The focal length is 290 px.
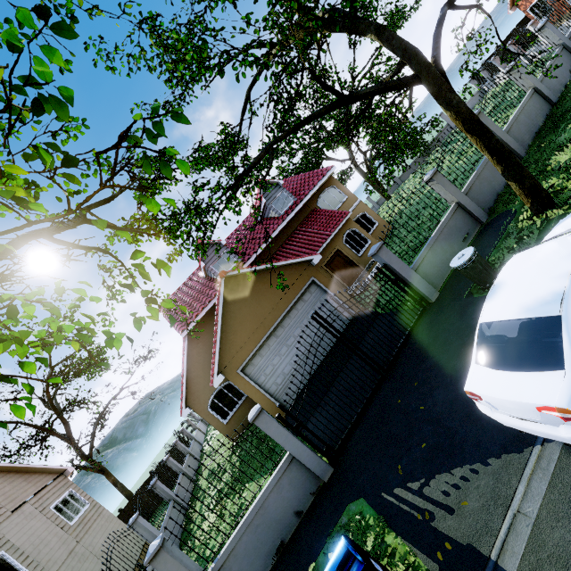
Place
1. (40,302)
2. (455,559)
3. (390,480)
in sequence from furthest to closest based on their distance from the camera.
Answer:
1. (390,480)
2. (455,559)
3. (40,302)

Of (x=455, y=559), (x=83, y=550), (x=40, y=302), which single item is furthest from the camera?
(x=83, y=550)

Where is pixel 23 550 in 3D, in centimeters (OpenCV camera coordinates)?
(-1043, 1053, 1137)

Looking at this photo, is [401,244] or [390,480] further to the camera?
[401,244]

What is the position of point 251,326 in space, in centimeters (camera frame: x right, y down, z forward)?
(-142, 172, 1181)

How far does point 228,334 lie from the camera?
38.0ft

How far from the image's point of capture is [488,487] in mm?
4070

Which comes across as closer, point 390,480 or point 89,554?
point 390,480

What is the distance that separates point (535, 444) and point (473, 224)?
7.96 m

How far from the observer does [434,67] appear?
286 inches

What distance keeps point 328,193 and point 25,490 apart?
23.9 meters

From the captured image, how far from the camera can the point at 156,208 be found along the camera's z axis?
2.26 meters

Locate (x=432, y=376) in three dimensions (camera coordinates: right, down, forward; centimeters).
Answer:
(335, 209, 652)

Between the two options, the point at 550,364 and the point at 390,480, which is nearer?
the point at 550,364

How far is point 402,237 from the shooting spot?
16562mm

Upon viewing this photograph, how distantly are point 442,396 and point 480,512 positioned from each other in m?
2.17

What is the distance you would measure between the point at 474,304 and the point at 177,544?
589 inches

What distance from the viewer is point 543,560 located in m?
3.13

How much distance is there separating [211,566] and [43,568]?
10.6 meters

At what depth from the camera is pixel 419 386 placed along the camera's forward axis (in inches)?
261

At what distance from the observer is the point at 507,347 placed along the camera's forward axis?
4148 millimetres

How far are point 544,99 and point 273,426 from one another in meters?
16.8

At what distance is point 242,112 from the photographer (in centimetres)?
1319
